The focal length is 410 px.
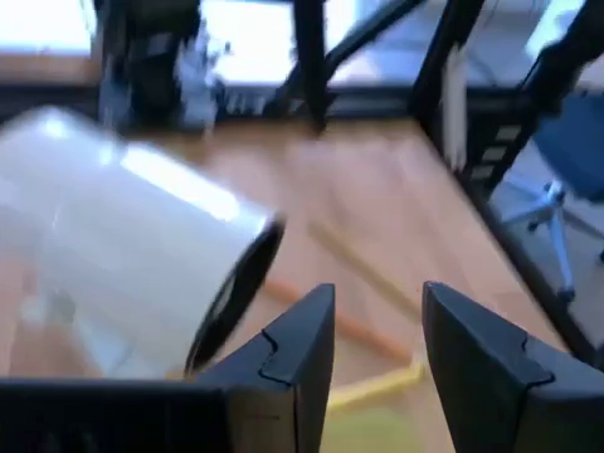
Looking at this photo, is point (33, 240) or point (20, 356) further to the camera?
point (20, 356)

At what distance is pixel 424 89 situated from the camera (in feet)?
1.879

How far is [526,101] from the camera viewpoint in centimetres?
65.8

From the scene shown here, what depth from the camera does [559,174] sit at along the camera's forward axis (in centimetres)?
127.1

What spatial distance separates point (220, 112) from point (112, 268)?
0.348 metres

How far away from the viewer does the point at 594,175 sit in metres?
1.171

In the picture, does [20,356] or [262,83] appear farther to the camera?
[262,83]

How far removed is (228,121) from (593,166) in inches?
47.07

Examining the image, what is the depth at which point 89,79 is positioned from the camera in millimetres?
522

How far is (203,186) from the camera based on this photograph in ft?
0.781

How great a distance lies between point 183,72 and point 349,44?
0.676 feet

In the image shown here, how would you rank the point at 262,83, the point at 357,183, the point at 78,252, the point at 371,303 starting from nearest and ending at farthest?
the point at 78,252
the point at 371,303
the point at 357,183
the point at 262,83

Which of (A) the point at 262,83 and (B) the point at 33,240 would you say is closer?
(B) the point at 33,240

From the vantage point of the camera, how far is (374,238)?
0.436m

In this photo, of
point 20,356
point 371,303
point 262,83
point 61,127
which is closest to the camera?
point 61,127

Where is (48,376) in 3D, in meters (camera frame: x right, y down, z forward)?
(-0.182, 0.108, 0.302)

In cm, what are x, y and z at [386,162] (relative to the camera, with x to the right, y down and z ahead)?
(11.1, -8.3, 52.5)

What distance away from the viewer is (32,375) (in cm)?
30.2

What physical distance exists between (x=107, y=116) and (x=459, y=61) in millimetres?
445

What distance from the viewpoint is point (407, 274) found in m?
0.410

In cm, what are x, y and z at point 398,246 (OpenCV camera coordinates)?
(10.4, 2.1, 43.3)

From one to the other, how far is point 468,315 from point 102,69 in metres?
0.539
